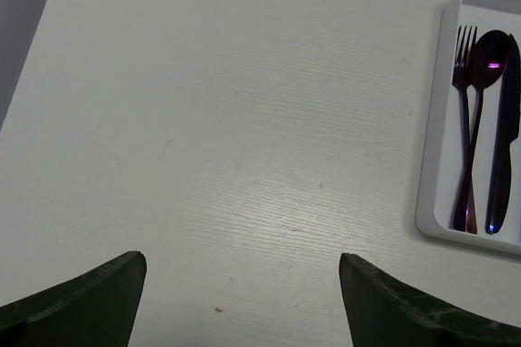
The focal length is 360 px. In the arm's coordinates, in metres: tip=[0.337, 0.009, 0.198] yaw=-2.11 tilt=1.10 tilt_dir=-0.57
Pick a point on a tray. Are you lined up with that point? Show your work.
Tray: pixel (429, 180)
Spot straight below the gripper: (238, 282)
Error right in the picture ≈ 0.177 m
Error up in the picture ≈ 0.093 m
Picture right, in the arm's axes = (cos(yaw), sin(yaw)) = (cos(-2.11), sin(-2.11)) = (-0.513, -0.858)
Picture up, in the arm's axes = (-sin(yaw), cos(yaw)) = (0.858, -0.513)
Move = error right · picture right + error up · picture up = 0.177 · (-0.513, -0.858) + 0.093 · (0.858, -0.513) = (-0.011, -0.200) m
Goal = tip + move = (0.337, 0.009) + (-0.011, -0.200) = (0.326, -0.191) m
Distance to move = √((-0.011)² + (-0.200)²) = 0.200 m
Lined up (within 0.02 m)? 0.200 ≥ 0.02, so no
